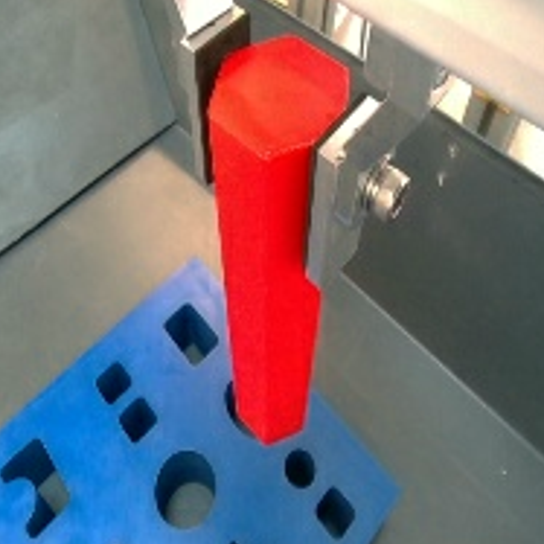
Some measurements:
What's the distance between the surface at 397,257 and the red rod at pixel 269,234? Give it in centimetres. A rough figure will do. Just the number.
31
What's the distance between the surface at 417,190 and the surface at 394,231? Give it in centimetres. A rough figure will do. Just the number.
4
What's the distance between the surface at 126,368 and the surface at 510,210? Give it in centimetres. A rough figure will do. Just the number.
30
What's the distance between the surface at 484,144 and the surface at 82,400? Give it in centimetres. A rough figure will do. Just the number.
33
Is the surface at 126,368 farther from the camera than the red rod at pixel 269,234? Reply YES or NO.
YES
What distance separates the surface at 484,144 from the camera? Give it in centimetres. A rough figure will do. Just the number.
32
